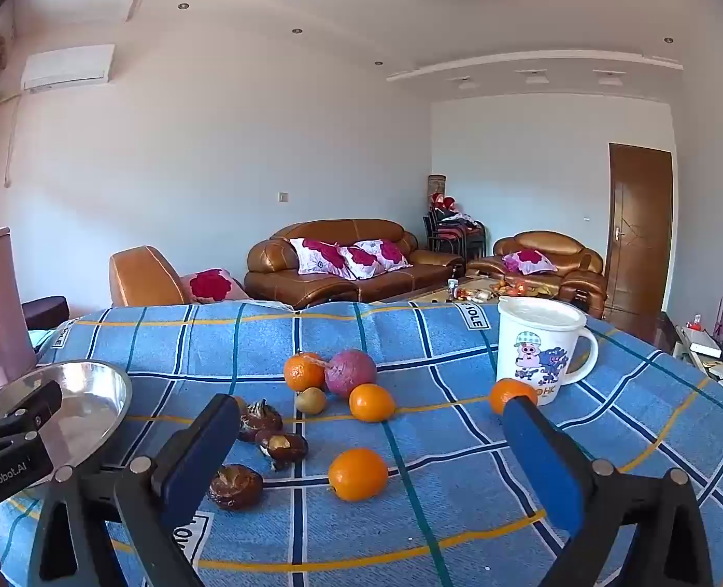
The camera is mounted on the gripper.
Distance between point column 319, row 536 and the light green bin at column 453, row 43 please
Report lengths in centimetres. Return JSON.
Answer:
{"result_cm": null}
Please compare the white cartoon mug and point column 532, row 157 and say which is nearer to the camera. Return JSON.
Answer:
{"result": "white cartoon mug"}
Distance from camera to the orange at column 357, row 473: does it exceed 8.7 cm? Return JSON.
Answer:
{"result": true}
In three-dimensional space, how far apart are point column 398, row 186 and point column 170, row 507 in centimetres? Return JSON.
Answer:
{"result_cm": 420.3}
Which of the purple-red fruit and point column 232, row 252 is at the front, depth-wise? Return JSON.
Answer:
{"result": "purple-red fruit"}
